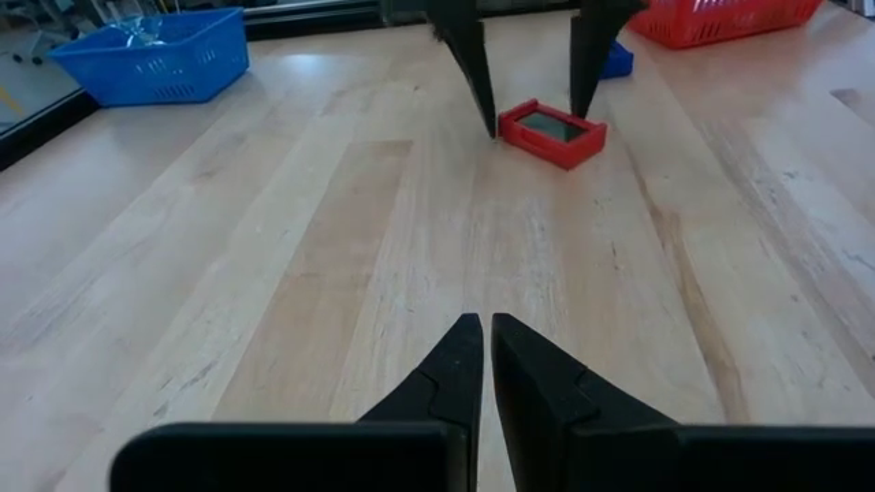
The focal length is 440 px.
Operator: How long do you think the red case is?
(1) 31 mm
(2) 68 mm
Robot: (2)
Operator: Range to the red case?
(1) 260 mm
(2) 2093 mm
(3) 521 mm
(4) 1044 mm
Robot: (1)
Operator: Calculate the distance from the red case at pixel <561, 152> to the red basket at pixel <681, 22>.
(1) 405 mm
(2) 820 mm
(3) 99 mm
(4) 200 mm
Robot: (4)
Operator: what depth is the red basket at
(1) 354 mm
(2) 245 mm
Robot: (1)
